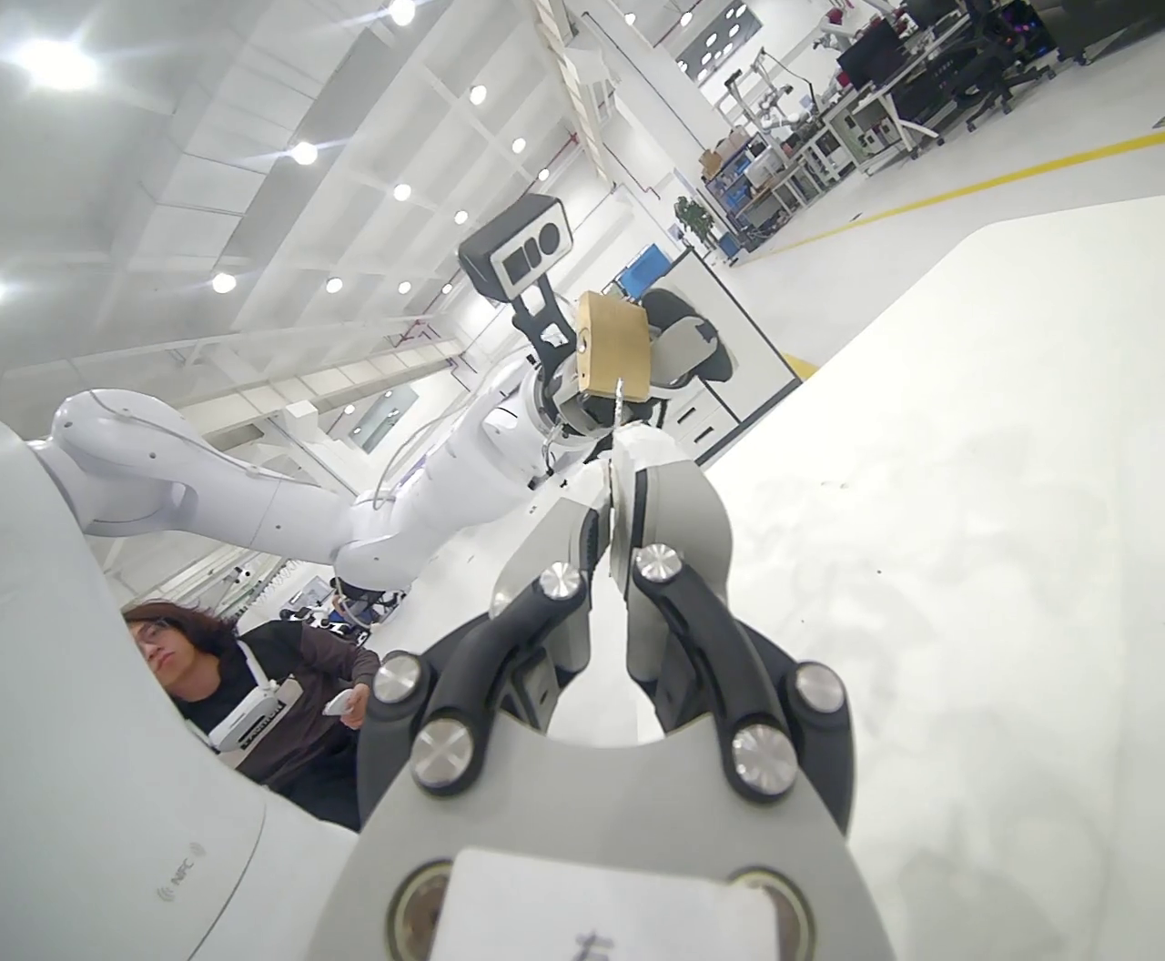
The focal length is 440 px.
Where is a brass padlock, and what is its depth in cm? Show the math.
Position in the image: (621, 340)
Opposite edges: (578, 347), (651, 347)
Size in pixels = 651 - 578 = 73 px
Actual size ≈ 4.3 cm
Depth = focal length × actual size / size in pixels = 440 × 4.3 / 73 = 25.9 cm
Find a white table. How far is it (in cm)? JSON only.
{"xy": [957, 456], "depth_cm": 29.5}
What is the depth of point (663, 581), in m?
0.092
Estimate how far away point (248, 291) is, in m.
4.307
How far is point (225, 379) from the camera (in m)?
4.706
